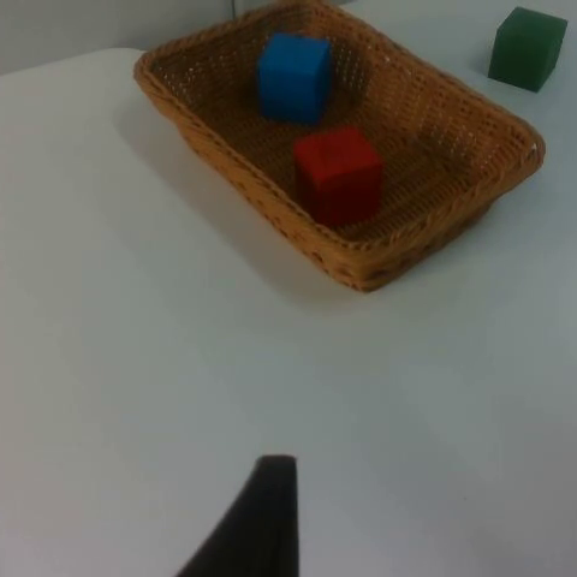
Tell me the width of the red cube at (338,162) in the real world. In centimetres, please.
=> 6.4 centimetres
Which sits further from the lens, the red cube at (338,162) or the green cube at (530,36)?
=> the green cube
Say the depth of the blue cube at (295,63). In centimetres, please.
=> 59.4 centimetres
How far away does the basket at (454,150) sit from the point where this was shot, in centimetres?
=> 58.0 centimetres
